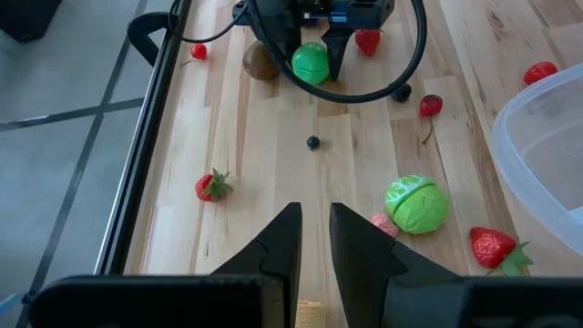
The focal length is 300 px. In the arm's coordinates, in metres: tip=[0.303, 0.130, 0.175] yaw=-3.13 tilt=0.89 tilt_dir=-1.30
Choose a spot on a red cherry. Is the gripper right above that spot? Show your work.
Red cherry: at (543, 69)
Going straight down, the gripper lands at: (367, 283)
Error right in the picture: about 0.198 m
Error up in the picture: about 0.193 m
Picture right, in the arm's axes = (cos(yaw), sin(yaw)) = (cos(-3.13), sin(-3.13)) = (-1.000, -0.012)
Picture up, in the arm's axes = (-sin(yaw), cos(yaw)) = (0.012, -1.000)
Move = error right * picture right + error up * picture up = 0.198 * (-1.000, -0.012) + 0.193 * (0.012, -1.000) = (-0.196, -0.195) m
Target = tip + move = (0.303, 0.130) + (-0.196, -0.195) = (0.107, -0.065) m
Distance to move = sqrt((-0.196)^2 + (-0.195)^2) = 0.276 m
Lined up (within 0.02 m)? 0.276 >= 0.02, so no
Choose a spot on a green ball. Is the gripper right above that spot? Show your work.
Green ball: at (415, 199)
Going straight down, the gripper lands at: (367, 283)
Error right in the picture: about 0.051 m
Error up in the picture: about 0.059 m
Picture right, in the arm's axes = (cos(yaw), sin(yaw)) = (cos(-3.13), sin(-3.13)) = (-1.000, -0.012)
Picture up, in the arm's axes = (-sin(yaw), cos(yaw)) = (0.012, -1.000)
Move = error right * picture right + error up * picture up = 0.051 * (-1.000, -0.012) + 0.059 * (0.012, -1.000) = (-0.050, -0.060) m
Target = tip + move = (0.303, 0.130) + (-0.050, -0.060) = (0.253, 0.070) m
Distance to move = sqrt((-0.050)^2 + (-0.060)^2) = 0.078 m
Lined up (within 0.02 m)? 0.078 >= 0.02, so no
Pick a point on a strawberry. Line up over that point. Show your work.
Strawberry: at (211, 188)
Going straight down, the gripper lands at: (367, 283)
Error right in the picture: about -0.156 m
Error up in the picture: about 0.102 m
Picture right, in the arm's axes = (cos(yaw), sin(yaw)) = (cos(-3.13), sin(-3.13)) = (-1.000, -0.012)
Picture up, in the arm's axes = (-sin(yaw), cos(yaw)) = (0.012, -1.000)
Move = error right * picture right + error up * picture up = -0.156 * (-1.000, -0.012) + 0.102 * (0.012, -1.000) = (0.157, -0.100) m
Target = tip + move = (0.303, 0.130) + (0.157, -0.100) = (0.460, 0.030) m
Distance to move = sqrt(0.157^2 + (-0.100)^2) = 0.186 m
Already lined up (within 0.02 m)? 0.186 >= 0.02, so no
